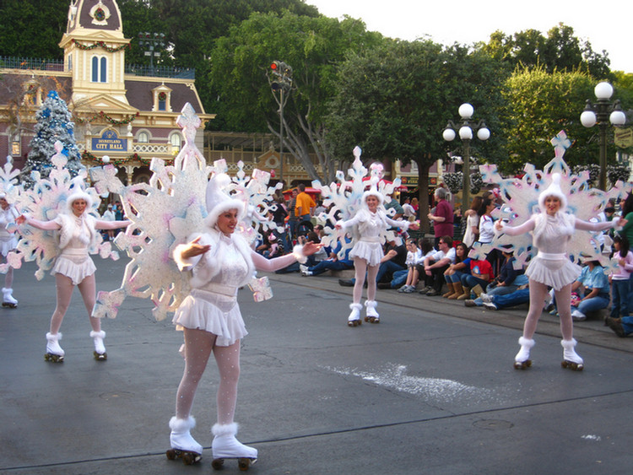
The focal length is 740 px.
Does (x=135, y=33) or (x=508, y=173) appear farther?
(x=135, y=33)

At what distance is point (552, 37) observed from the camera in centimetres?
5456

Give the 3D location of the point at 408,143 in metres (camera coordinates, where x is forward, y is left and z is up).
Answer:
(35.41, -4.42, 4.48)

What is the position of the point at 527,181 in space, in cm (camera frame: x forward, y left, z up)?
(812, -231, 61)

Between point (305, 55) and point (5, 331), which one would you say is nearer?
point (5, 331)

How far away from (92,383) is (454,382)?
3.47 metres

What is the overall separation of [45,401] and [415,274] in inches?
362

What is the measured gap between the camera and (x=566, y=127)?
41531 millimetres

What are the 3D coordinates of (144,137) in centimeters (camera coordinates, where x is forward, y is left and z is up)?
(5219, 1210, 708)

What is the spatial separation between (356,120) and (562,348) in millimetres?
27741

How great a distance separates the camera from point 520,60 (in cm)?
5397

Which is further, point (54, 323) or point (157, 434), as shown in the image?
point (54, 323)

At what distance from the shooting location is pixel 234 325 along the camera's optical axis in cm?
496

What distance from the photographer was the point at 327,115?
1684 inches

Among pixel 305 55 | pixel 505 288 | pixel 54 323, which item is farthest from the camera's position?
pixel 305 55

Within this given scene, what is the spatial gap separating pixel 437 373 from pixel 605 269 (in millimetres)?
2453

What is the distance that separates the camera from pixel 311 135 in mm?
49000

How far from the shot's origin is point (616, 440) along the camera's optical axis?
212 inches

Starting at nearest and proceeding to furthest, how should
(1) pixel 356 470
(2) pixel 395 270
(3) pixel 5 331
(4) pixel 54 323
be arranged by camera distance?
(1) pixel 356 470
(4) pixel 54 323
(3) pixel 5 331
(2) pixel 395 270

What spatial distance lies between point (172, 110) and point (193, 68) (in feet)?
18.0

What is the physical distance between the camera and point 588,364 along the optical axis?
26.1 feet

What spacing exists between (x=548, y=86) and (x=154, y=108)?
2659cm

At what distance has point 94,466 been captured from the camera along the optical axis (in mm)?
4867
